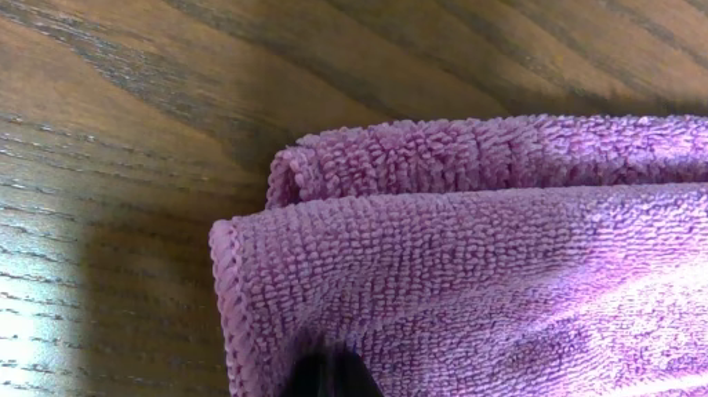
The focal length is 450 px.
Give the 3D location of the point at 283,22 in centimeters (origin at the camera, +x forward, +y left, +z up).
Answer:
(8.9, 1.4, 3.5)

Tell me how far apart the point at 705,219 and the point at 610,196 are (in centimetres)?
2.9

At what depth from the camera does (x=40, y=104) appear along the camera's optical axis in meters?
0.074

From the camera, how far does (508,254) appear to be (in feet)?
0.312

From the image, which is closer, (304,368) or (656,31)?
(304,368)

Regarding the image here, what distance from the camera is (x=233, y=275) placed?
7.7 centimetres

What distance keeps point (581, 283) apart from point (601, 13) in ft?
0.227

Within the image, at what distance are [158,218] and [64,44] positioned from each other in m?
0.034

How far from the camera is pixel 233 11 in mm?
85

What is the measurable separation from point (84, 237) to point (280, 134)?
1.65 inches

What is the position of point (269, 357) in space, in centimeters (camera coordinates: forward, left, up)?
(8.0, 1.5, -2.9)

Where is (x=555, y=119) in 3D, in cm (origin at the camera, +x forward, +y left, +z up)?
(11.1, -4.8, 1.9)

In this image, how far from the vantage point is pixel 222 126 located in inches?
3.40

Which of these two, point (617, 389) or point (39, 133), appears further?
point (617, 389)

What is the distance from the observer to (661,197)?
0.109m

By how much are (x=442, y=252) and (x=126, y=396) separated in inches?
2.72

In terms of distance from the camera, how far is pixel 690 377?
137mm

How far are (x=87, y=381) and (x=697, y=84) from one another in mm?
174

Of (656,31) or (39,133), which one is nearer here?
(39,133)

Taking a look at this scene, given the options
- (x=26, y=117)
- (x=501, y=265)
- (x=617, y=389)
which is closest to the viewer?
(x=26, y=117)

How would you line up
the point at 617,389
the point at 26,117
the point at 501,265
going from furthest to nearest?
the point at 617,389 → the point at 501,265 → the point at 26,117

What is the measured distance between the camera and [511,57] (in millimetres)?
111

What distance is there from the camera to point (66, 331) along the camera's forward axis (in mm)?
79
